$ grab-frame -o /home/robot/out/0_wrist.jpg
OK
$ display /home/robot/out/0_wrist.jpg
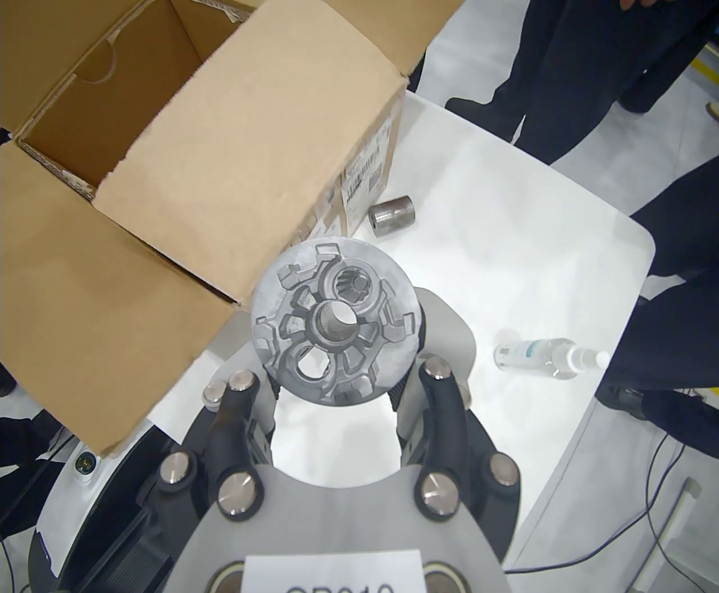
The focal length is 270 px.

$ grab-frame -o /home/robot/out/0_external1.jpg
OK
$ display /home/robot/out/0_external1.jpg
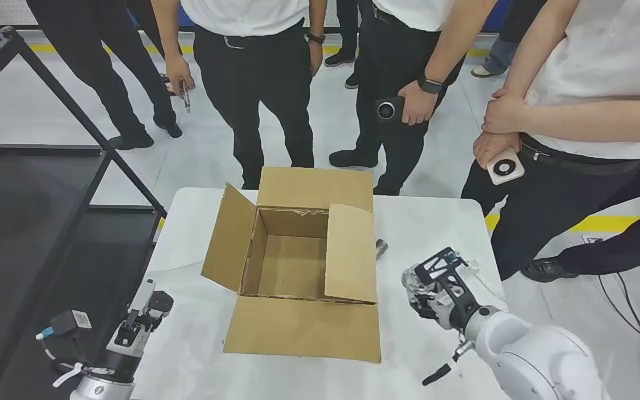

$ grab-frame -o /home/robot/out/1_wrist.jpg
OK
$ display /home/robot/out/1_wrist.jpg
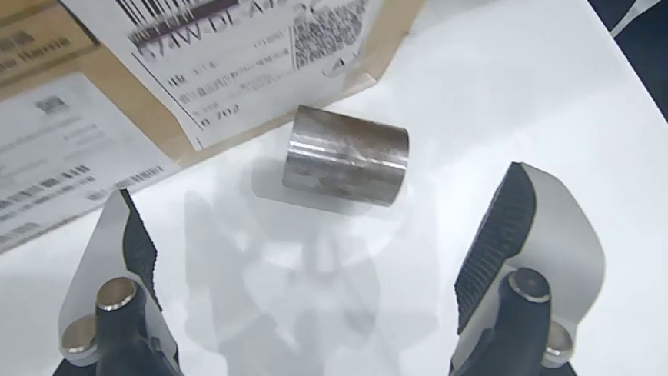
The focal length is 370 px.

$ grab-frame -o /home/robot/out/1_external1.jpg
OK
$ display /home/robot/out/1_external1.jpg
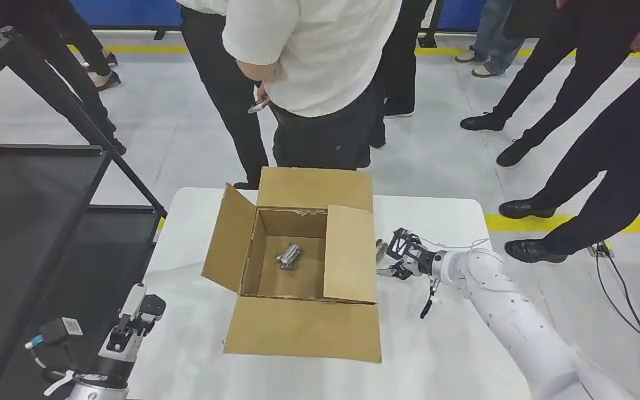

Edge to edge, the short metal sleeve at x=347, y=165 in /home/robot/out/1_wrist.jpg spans 49 mm.
